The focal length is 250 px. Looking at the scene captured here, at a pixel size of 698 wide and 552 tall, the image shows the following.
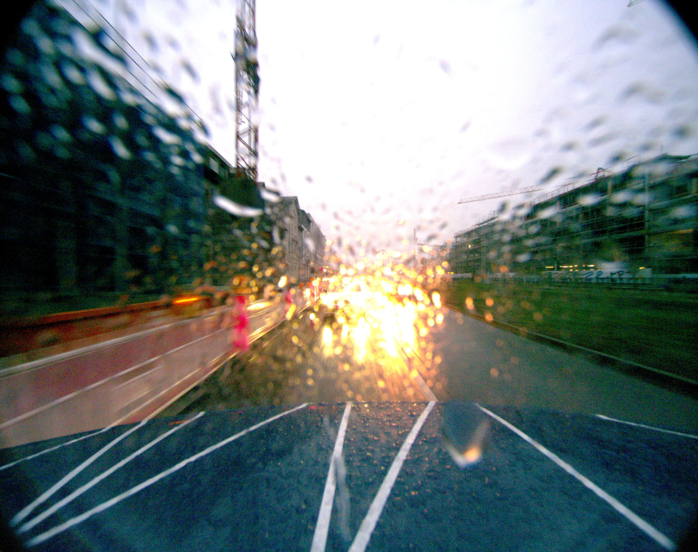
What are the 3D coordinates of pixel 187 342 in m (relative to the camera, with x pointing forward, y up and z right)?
(3.22, -0.84, -2.14)

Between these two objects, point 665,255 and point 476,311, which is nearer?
point 476,311

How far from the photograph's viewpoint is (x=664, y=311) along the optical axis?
37.0ft

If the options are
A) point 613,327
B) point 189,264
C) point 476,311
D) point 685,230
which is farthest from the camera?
point 685,230

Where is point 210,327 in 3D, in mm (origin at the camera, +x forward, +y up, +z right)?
(3977, -792, -2260)

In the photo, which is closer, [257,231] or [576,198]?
[257,231]

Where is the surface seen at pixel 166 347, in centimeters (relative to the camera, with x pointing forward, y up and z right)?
(286, -79, -215)

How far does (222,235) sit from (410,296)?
531 inches

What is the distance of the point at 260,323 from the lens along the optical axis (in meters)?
6.27

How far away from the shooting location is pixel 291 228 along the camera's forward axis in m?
39.4

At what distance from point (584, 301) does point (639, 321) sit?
982 centimetres

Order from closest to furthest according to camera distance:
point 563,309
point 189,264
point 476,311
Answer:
point 476,311 < point 563,309 < point 189,264

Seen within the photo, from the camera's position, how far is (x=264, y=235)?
1015 centimetres

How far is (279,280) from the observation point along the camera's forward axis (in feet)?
35.2

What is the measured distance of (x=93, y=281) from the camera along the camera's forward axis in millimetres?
9161

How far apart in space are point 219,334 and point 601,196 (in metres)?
65.7

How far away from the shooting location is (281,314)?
8151mm

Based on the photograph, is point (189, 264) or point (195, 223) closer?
point (195, 223)

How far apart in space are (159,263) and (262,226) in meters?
6.50

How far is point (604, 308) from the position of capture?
1240 cm

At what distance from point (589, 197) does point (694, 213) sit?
644 inches

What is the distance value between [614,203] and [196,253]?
62.2 metres

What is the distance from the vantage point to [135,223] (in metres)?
8.99
